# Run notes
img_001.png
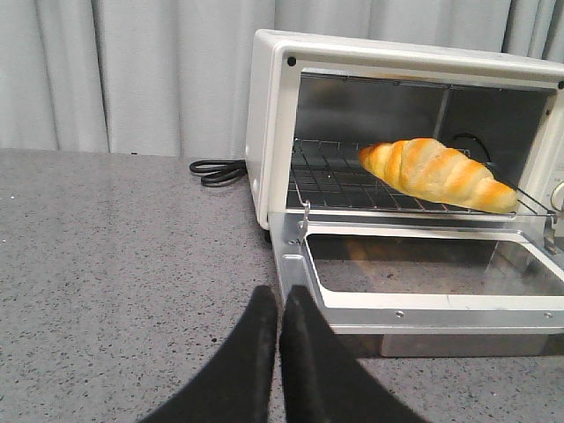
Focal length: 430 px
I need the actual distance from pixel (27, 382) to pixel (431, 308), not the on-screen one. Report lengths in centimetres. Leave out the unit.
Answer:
27.8
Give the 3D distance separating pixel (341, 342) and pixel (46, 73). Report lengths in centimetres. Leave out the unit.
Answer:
67.0
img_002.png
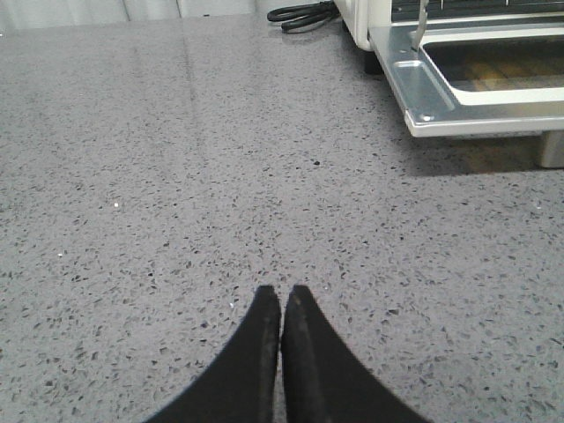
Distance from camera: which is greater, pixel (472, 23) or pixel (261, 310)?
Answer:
pixel (472, 23)
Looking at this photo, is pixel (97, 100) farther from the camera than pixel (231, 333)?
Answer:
yes
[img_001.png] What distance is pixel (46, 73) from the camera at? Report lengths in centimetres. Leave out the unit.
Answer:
62.2
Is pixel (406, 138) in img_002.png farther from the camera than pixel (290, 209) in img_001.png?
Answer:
no
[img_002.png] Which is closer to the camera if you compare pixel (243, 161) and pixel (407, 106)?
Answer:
pixel (407, 106)
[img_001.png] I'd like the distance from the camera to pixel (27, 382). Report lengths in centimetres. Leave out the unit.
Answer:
27.4
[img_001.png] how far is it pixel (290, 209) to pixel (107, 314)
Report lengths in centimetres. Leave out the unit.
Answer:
19.4
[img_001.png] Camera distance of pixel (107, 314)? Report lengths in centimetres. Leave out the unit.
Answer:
33.9
